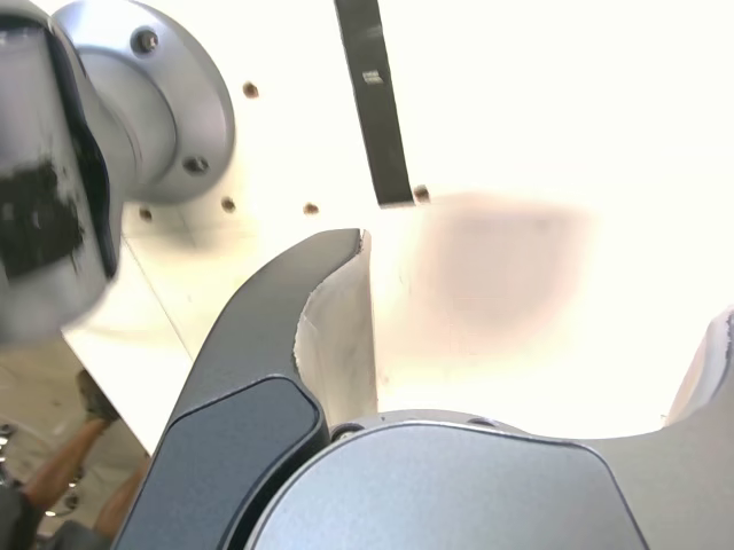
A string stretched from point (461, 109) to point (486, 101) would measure 1.1 cm.
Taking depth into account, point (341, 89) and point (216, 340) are 15.4 cm apart.
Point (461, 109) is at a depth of 19.8 cm.
